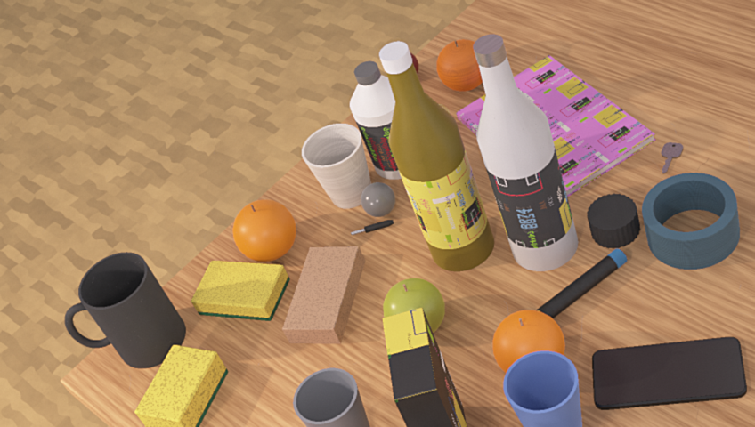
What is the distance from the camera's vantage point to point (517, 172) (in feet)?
4.083

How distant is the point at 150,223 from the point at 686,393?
1.706m

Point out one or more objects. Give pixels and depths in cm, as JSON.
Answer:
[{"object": "cup", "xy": [345, 173], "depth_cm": 146.4}]

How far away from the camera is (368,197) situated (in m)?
1.463

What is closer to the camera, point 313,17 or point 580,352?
point 580,352

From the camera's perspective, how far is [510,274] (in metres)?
1.365

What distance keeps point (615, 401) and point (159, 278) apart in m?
1.517

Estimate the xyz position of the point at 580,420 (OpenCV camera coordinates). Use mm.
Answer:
(196, 200, 1163)

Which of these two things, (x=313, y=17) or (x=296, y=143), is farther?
(x=313, y=17)

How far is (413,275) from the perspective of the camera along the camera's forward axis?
55.39 inches

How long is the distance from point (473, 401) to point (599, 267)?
0.672 ft

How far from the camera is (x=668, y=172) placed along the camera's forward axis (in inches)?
55.28

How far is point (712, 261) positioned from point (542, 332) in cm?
21.6

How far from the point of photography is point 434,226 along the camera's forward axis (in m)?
1.340

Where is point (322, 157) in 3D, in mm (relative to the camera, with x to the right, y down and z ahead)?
(-69, -70, 1518)

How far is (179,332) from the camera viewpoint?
143.1 cm

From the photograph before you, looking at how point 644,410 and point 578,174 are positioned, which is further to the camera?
point 578,174

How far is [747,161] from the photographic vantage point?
138.1cm
